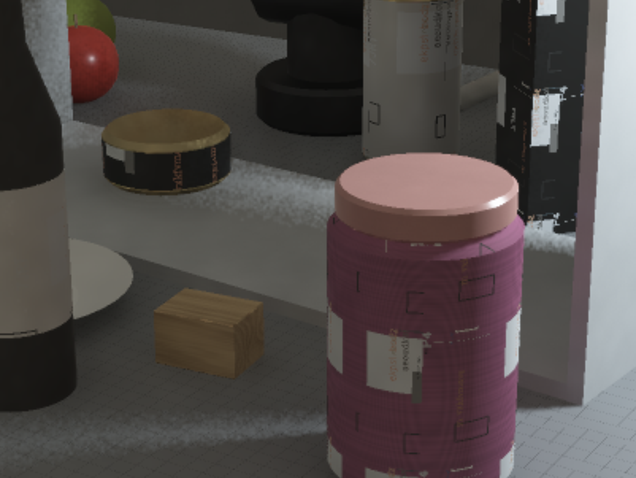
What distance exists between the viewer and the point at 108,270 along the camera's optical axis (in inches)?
37.72

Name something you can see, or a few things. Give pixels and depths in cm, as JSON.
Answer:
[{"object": "jar", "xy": [424, 327], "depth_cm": 70.0}, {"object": "bottle", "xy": [3, 192], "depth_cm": 78.0}, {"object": "block", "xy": [208, 332], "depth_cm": 85.2}]

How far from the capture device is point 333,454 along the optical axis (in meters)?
0.751

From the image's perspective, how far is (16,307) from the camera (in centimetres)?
80.1

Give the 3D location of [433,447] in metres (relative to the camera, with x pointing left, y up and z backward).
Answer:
(-0.049, -0.088, -0.720)

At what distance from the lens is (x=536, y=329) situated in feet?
2.923

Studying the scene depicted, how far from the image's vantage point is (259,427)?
2.645 feet

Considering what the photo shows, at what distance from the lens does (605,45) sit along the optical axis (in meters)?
0.765

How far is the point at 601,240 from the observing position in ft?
2.644

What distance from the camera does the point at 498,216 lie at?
0.699m

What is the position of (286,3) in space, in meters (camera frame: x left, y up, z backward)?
(0.023, 0.168, -1.219)

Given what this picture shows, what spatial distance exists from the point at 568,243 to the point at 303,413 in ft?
0.831
